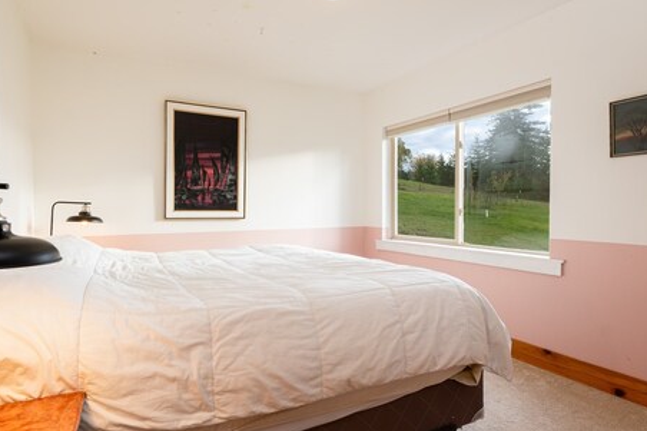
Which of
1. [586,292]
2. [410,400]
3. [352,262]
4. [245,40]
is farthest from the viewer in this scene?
[245,40]

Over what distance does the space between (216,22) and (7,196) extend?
1.78 metres

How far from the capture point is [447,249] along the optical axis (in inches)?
142

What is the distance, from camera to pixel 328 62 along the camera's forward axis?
3.74 meters

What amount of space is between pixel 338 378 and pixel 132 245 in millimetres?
2827

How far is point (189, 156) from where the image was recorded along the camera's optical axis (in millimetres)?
3721

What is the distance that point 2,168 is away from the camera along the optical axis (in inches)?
86.1

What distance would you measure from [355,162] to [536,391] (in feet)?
9.84

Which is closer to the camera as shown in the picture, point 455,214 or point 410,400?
point 410,400

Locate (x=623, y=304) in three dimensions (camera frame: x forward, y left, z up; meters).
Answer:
(2.44, -1.80, -0.54)

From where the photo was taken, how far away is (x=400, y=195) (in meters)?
4.43

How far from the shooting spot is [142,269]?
6.45 ft

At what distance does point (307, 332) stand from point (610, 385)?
88.2 inches

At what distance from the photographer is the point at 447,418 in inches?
65.6

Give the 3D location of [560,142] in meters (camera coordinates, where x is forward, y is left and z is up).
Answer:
(2.82, -1.62, 0.49)

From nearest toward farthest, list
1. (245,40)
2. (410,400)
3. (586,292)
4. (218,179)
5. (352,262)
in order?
(410,400) < (352,262) < (586,292) < (245,40) < (218,179)

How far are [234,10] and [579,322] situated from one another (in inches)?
122

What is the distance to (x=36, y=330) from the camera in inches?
38.0

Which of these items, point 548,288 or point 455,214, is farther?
point 455,214

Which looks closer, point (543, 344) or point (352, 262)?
point (352, 262)

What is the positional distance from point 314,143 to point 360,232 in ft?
3.81

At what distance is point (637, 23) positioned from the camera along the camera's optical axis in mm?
2427

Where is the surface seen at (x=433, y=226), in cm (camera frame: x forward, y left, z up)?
(400, -108, -12)
